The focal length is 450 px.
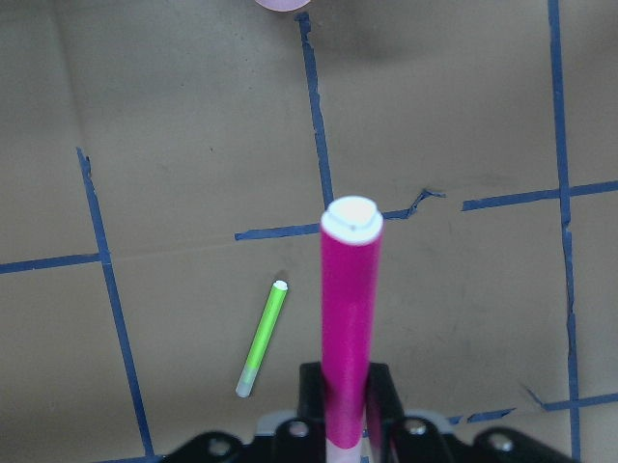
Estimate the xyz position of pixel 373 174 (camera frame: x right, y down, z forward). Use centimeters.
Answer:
(6.0, -5.6, 45.3)

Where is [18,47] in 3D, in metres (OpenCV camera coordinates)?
(-0.288, -0.177, 0.432)

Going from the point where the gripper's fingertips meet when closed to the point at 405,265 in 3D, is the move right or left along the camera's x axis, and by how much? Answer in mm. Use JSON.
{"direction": "right", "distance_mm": 84}

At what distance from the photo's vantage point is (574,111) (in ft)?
1.46

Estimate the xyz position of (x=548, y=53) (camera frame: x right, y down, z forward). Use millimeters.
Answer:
(229, -172, 435)

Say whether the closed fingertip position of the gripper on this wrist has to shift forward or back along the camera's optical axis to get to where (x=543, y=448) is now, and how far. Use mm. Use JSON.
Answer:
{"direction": "back", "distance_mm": 56}

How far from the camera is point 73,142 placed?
447 mm

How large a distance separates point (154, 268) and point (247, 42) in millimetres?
248

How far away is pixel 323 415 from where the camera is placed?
123mm

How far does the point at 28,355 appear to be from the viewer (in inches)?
18.99

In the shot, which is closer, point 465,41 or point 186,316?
point 465,41

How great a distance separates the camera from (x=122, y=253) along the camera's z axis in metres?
0.47

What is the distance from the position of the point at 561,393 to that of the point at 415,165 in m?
0.30

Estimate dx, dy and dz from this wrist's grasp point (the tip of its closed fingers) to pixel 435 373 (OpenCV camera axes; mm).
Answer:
(121, 99, 328)

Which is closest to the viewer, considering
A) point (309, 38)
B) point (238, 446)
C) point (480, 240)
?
point (238, 446)

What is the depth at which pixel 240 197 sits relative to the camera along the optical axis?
0.46 meters

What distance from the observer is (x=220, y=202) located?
45.7 centimetres

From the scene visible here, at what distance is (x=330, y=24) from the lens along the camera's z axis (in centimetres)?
43.0

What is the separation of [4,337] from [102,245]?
0.15 metres

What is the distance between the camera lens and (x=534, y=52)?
0.43 m

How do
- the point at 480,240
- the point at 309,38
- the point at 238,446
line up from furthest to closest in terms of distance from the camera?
the point at 480,240 > the point at 309,38 > the point at 238,446

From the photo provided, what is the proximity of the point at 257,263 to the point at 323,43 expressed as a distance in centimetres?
22.9

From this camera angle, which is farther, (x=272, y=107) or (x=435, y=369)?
(x=435, y=369)

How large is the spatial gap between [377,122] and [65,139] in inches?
12.31

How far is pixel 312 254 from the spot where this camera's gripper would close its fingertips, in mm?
308

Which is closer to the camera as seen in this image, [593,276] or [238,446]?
[238,446]

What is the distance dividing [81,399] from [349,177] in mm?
381
